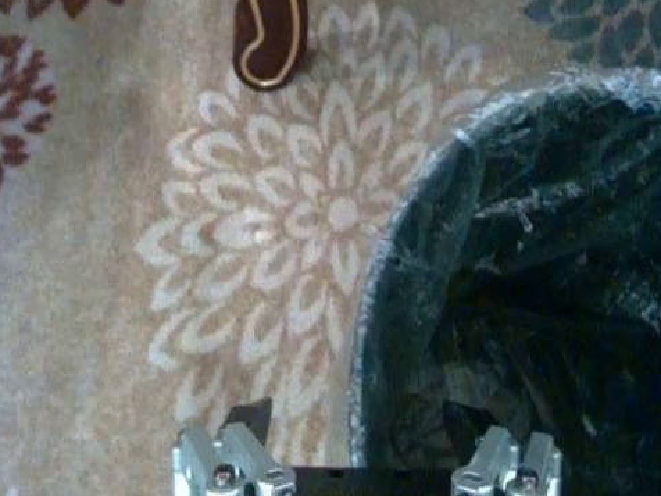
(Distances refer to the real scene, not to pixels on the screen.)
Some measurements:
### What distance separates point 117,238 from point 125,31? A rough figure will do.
approximately 23 cm

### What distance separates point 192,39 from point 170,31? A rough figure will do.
approximately 3 cm

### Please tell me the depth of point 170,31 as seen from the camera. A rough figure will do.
approximately 63 cm

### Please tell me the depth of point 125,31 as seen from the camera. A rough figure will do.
approximately 64 cm

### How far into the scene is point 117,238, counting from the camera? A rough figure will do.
approximately 59 cm

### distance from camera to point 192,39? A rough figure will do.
approximately 63 cm

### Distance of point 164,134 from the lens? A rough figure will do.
approximately 62 cm

